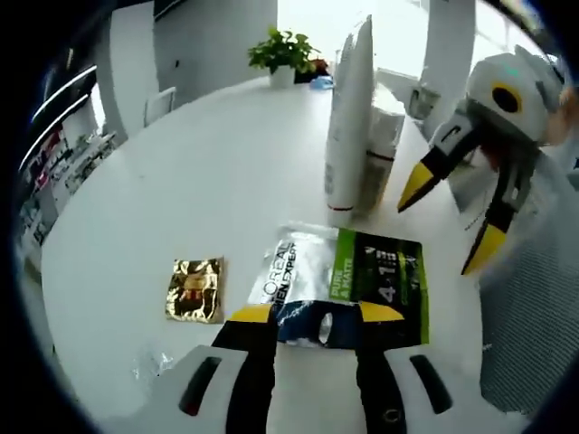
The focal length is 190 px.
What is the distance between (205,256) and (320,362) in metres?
0.14

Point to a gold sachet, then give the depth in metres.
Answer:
(194, 287), 0.147 metres

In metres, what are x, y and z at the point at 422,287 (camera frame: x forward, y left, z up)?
(0.149, -0.107, -0.061)

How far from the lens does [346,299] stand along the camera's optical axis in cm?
14.4

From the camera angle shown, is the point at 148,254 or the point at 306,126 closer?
the point at 148,254

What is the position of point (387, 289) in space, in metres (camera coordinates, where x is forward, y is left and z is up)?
(0.149, -0.068, -0.058)

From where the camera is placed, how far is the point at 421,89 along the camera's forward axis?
1.42 meters

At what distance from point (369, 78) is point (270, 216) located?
164 millimetres

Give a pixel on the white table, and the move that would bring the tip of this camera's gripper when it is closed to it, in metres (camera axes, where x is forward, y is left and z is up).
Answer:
[208, 172], offset (0.145, 0.157, 0.131)

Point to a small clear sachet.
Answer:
[149,363]

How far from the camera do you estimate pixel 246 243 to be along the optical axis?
0.602ft

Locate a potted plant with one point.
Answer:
[285, 54]

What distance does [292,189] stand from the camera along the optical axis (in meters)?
0.24

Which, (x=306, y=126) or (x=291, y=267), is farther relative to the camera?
(x=306, y=126)

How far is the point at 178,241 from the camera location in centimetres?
18.1

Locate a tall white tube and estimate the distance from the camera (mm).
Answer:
(348, 117), 108 mm

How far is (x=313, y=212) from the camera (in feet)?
0.69

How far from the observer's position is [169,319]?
124 mm

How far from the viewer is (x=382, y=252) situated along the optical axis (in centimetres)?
17.3

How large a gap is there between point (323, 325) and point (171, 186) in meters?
0.29

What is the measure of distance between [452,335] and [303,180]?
25.2 cm

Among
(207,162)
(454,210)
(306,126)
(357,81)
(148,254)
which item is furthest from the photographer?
(306,126)
